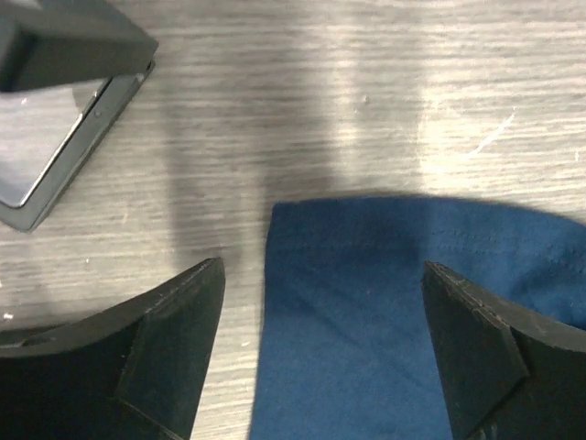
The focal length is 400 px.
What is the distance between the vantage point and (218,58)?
0.128m

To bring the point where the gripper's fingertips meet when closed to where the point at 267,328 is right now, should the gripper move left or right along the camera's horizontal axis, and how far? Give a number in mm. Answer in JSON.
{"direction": "left", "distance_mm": 20}

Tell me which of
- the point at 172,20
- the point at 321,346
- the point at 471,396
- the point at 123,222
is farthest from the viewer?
the point at 321,346

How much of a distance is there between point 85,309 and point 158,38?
10.1 centimetres

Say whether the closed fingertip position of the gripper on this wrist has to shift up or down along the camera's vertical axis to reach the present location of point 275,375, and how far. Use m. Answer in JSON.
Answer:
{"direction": "down", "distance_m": 0.049}

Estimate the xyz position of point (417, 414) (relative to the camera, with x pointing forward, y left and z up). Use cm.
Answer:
(18.9, -6.2, -9.6)

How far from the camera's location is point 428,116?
0.140 m

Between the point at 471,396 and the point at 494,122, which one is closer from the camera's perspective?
the point at 471,396

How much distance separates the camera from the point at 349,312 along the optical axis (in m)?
0.163

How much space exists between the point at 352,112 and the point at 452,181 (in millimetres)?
49

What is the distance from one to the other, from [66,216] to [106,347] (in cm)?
8.5

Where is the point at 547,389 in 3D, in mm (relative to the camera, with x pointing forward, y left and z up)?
(61, -42, -28)

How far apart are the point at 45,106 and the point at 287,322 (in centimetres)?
11.2

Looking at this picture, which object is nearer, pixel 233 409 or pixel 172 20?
pixel 172 20

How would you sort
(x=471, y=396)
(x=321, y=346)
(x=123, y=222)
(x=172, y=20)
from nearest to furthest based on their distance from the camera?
(x=471, y=396)
(x=172, y=20)
(x=123, y=222)
(x=321, y=346)

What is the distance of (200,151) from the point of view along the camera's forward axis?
138 mm

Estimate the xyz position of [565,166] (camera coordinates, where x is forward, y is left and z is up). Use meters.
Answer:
(0.151, -0.111, 0.022)

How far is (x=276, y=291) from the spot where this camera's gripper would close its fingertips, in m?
0.021

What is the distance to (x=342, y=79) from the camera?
0.436 ft

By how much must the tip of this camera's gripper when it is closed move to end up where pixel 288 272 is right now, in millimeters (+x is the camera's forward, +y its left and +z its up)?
(6, 12, -2)

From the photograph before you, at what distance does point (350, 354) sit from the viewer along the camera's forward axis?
0.172 metres

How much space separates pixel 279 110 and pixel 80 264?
9.0 cm

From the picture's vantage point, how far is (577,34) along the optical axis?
0.437 ft

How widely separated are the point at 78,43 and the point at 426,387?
0.186 m

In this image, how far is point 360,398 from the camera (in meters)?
0.181

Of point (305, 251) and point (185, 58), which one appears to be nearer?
point (185, 58)

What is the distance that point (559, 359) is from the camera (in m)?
0.058
